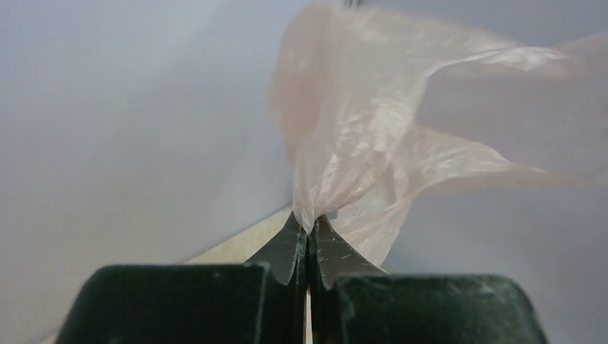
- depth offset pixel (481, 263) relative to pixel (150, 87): 25.6cm
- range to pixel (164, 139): 56.3cm
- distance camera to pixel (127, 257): 63.0cm
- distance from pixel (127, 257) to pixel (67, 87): 36.4cm
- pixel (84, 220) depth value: 52.3cm
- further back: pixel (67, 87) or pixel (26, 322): Pixel (26, 322)
